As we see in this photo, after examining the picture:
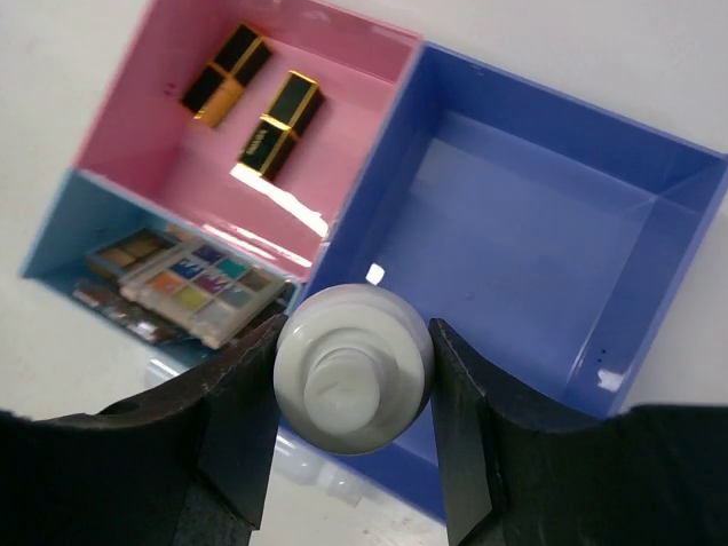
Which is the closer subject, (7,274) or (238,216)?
(238,216)

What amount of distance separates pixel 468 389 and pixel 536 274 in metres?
0.220

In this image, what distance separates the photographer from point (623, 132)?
0.744 feet

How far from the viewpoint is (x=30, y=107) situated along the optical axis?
375 millimetres

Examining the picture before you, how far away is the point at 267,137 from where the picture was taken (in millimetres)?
301

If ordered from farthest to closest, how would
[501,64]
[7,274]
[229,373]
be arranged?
[7,274], [501,64], [229,373]

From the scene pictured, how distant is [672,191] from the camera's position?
25.3cm

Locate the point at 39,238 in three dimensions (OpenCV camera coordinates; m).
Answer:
(-0.196, -0.021, 0.274)

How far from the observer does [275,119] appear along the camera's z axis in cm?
30.1

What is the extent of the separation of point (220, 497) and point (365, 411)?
0.034 metres

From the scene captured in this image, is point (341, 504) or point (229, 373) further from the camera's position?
point (341, 504)

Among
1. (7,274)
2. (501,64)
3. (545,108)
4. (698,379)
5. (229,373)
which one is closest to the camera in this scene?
(229,373)

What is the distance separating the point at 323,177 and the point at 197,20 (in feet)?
0.442

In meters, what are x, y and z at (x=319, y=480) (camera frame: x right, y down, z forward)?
(-0.026, 0.123, 0.266)

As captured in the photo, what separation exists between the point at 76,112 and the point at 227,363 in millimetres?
366

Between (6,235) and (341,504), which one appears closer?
(341,504)

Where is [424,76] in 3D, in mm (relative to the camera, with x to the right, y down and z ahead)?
(35, -115, 259)

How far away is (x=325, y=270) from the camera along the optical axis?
0.835ft

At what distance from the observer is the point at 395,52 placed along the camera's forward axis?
0.874 feet

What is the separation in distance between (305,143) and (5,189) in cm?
26.1

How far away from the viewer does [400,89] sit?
0.240m

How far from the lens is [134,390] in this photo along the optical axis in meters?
0.338

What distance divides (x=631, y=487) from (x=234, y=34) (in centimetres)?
35.3
